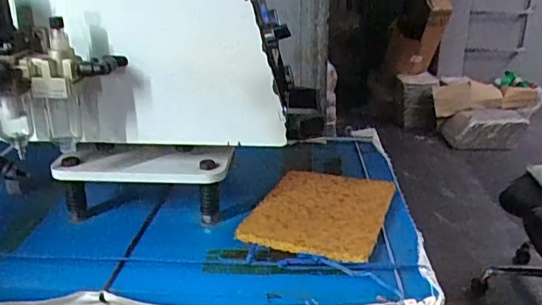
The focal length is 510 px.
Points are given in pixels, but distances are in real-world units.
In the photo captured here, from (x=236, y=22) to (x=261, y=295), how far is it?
0.250 metres

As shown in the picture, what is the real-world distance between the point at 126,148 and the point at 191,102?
90 mm

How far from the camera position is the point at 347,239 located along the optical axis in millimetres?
518

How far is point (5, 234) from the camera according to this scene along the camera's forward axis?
549 mm

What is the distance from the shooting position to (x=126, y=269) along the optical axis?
0.488 metres

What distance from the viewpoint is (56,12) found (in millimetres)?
485

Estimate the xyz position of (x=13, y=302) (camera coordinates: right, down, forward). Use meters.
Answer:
(-0.232, 0.135, 0.460)

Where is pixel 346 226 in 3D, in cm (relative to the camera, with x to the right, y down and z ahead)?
(8.1, 7.9, 54.4)

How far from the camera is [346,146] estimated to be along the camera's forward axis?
78.9cm

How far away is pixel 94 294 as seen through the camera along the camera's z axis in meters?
0.457

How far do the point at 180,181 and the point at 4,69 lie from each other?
194mm

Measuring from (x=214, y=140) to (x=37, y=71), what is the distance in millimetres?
179

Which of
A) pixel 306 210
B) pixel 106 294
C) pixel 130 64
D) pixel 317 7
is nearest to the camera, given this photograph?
pixel 106 294

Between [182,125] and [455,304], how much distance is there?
6.274 ft

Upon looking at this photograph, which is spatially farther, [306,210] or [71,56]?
[306,210]

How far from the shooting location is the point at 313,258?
494 millimetres

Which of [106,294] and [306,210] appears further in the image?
[306,210]

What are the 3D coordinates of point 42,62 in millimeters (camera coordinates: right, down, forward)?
(-206, -81, 460)

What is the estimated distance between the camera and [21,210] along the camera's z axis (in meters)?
0.597

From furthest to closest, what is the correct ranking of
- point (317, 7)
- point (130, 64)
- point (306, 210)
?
point (317, 7)
point (306, 210)
point (130, 64)

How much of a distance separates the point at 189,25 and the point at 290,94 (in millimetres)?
172

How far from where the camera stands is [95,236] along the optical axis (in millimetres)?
528

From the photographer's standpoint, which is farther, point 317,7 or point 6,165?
point 317,7
